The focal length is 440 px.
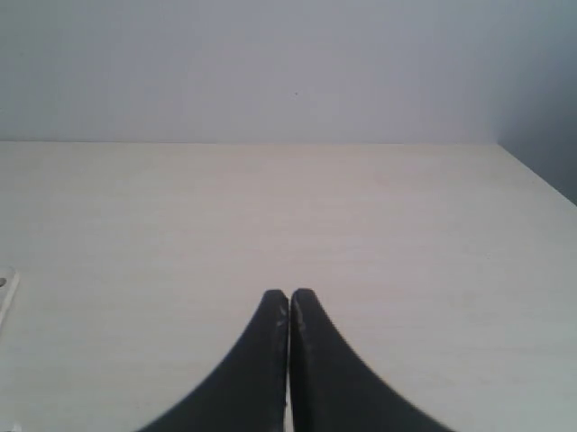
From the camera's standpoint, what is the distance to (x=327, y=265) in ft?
1.47

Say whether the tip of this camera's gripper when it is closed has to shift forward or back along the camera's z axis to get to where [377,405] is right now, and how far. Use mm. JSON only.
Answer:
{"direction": "back", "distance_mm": 52}

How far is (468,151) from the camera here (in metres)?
0.72

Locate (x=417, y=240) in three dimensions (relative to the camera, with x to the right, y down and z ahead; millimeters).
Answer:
(145, 47, 494)

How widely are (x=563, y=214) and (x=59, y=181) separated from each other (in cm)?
63.3

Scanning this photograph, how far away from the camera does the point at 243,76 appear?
630 millimetres

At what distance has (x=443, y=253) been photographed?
0.48m

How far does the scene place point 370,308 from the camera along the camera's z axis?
1.311ft

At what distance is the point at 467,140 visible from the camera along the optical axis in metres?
0.72

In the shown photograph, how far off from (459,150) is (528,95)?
12.7 cm

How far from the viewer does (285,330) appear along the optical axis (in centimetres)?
9.5

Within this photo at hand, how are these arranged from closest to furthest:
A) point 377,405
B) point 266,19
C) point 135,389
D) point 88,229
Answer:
point 377,405 → point 135,389 → point 88,229 → point 266,19

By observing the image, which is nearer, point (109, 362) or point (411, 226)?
point (109, 362)

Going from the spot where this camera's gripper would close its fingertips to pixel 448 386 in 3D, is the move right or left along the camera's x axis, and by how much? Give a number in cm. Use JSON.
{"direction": "right", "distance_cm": 12.1}

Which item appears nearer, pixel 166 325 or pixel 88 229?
pixel 166 325

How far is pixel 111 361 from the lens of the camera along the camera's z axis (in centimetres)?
33.5

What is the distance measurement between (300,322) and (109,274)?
36.3cm

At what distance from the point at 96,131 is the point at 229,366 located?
0.65 m

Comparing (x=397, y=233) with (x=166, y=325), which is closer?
(x=166, y=325)

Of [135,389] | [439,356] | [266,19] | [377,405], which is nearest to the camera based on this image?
[377,405]

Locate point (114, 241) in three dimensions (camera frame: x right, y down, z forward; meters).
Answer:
(-0.178, 0.044, 0.460)

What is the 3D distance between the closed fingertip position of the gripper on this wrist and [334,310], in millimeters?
286

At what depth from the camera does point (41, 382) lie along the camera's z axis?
316 mm

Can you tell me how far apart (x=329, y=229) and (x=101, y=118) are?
0.38m

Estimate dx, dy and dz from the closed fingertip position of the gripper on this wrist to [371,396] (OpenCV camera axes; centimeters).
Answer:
(1.4, -0.1, -4.9)

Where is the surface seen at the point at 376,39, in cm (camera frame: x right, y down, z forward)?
(12.4, -22.2, 62.0)

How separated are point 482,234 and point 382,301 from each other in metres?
0.18
